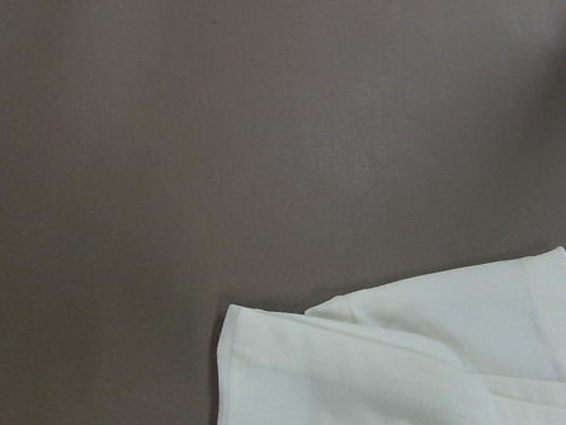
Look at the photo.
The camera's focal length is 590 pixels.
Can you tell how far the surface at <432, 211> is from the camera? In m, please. About 0.300 m.
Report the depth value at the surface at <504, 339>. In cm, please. About 28.7 cm.
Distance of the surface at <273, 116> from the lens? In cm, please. About 28.7 cm.
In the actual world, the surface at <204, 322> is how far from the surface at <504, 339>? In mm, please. About 145 mm.
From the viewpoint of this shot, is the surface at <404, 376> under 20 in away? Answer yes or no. Yes.
